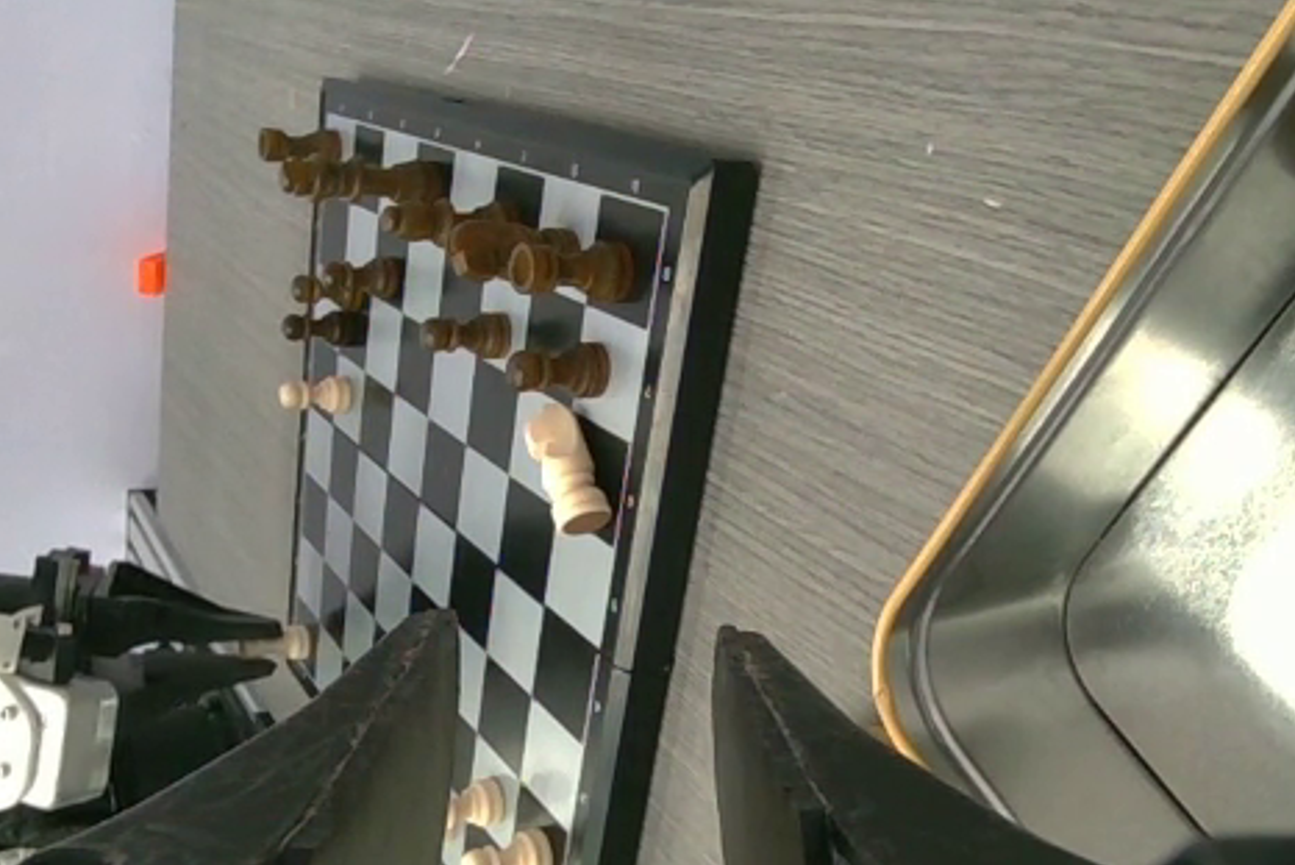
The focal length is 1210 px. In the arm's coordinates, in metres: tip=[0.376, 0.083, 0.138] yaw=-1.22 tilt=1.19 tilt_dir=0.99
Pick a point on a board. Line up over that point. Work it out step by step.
Board: at (426, 535)
Where the gripper would land: (1149, 589)
Offset right in the image ≈ -0.286 m
Offset up in the image ≈ -0.006 m (measured parallel to the ground, though from here the point appears above the landing spot)
Image right, in the arm's axes = (cos(yaw), sin(yaw)) = (cos(-1.22), sin(-1.22)) = (0.344, -0.939)
Image up, in the arm's axes = (-sin(yaw), cos(yaw)) = (0.939, 0.344)
Move = offset right × image right + offset up × image up = -0.286 × (0.344, -0.939) + (-0.006) × (0.939, 0.344) = (-0.104, 0.266) m
New position = tip + move = (0.376, 0.083) + (-0.104, 0.266) = (0.272, 0.349) m
Length of the move = √((-0.104)² + 0.266²) = 0.286 m
Lined up to begin with (within 0.02 m)? 0.286 ≥ 0.02, so no
